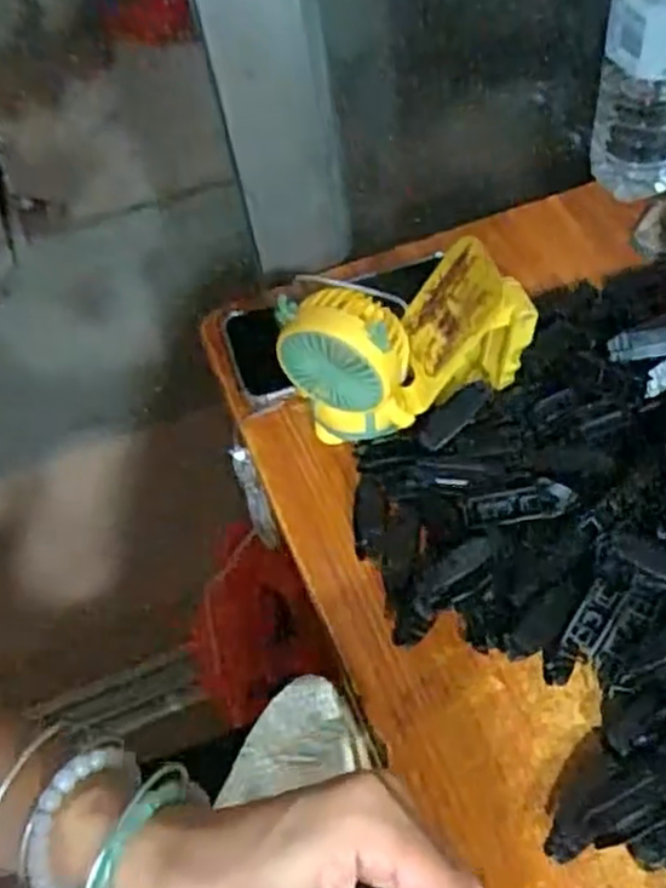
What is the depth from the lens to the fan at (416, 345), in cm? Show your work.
Opposite edges: (290, 385), (534, 305)
Physical size parallel to the image plane ~ 14.5 cm
Size in pixels = sqrt((534 - 290)**2 + (385 - 305)**2) = 257 px
Focal length ~ 840 px
Distance from the camera = focal length * physical size / size in pixels = 840 * 14.5 / 257 = 47.4 cm
